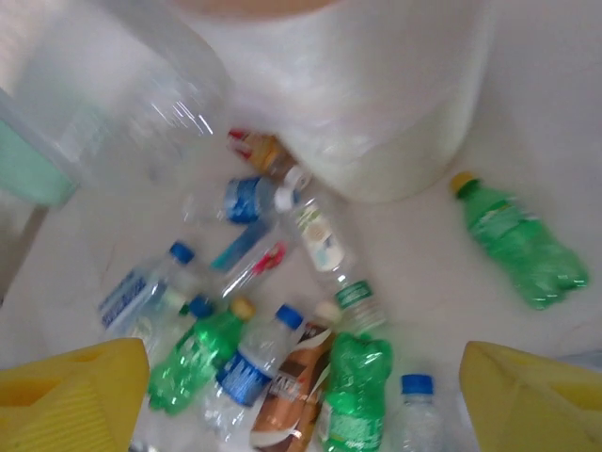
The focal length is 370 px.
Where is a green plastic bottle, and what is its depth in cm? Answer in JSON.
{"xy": [514, 240], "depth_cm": 34.3}
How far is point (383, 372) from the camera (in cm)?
35.0
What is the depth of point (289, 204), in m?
0.461
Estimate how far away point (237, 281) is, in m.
0.443
